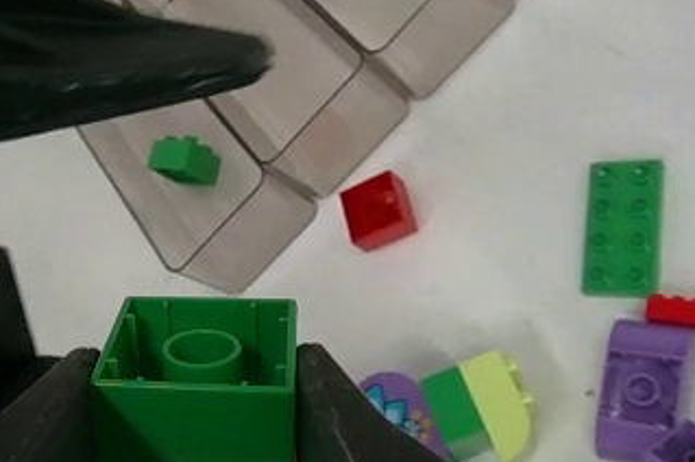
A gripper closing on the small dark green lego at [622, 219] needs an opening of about 3.0 centimetres.
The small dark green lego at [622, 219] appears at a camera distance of 39.0 centimetres.
